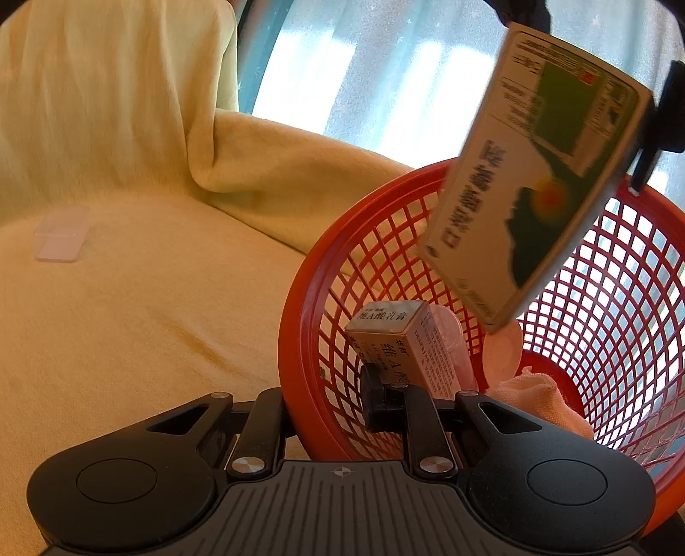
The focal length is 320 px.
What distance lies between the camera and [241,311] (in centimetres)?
31.5

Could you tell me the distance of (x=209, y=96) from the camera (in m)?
0.407

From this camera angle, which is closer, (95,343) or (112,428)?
(112,428)

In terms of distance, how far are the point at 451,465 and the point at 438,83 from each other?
0.601 metres

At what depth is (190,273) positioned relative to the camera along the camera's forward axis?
334 mm

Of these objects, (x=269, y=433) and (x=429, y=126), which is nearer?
(x=269, y=433)

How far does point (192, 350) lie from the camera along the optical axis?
244 millimetres

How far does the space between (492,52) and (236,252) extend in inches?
22.11

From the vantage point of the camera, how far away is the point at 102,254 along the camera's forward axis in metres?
0.291

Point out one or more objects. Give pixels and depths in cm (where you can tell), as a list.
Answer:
- pale round disc (503, 355)
- tan ointment carton (398, 342)
- pink cloth (539, 397)
- yellow blanket (150, 308): 26.2 cm
- box (526, 179)

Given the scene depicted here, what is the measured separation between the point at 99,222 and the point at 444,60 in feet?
2.038

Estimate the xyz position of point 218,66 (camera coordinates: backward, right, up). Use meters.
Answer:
(-0.392, -0.206, 0.368)

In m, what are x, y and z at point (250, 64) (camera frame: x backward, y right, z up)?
(-0.512, -0.195, 0.471)

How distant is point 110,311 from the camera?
9.23 inches

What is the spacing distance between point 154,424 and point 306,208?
423 mm

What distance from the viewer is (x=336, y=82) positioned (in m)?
0.496

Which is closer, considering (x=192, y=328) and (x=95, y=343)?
(x=95, y=343)

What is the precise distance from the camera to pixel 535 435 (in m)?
0.060
